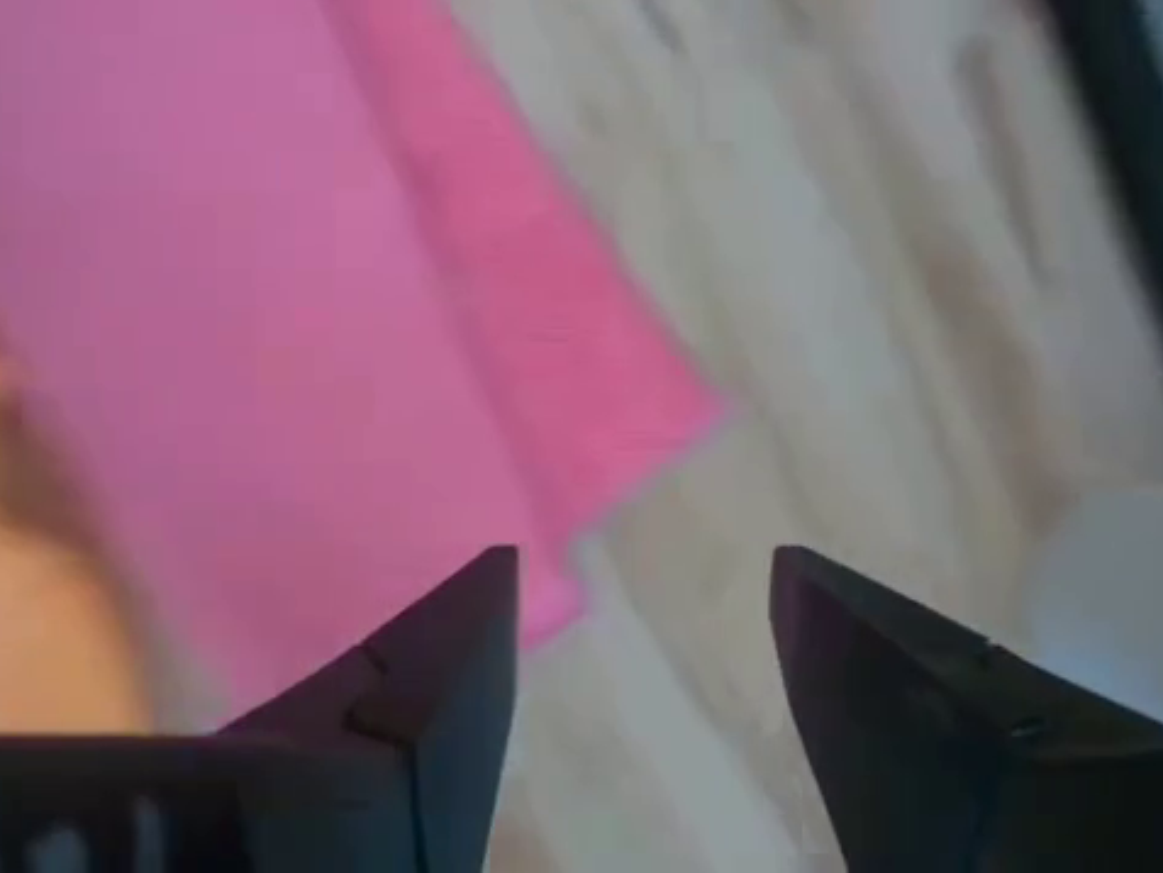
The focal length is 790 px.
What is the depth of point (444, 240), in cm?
25.2
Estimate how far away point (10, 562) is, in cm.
19.6
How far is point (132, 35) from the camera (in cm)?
22.8
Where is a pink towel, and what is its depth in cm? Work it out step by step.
Pixel: (359, 381)
Edges: (32, 410), (496, 90)
Size in pixels = sqrt((496 - 32)^2 + (410 - 90)^2) = 564 px
Physical size ≈ 17.0 cm
Depth = focal length * physical size / size in pixels = 790 * 17.0 / 564 = 23.8 cm
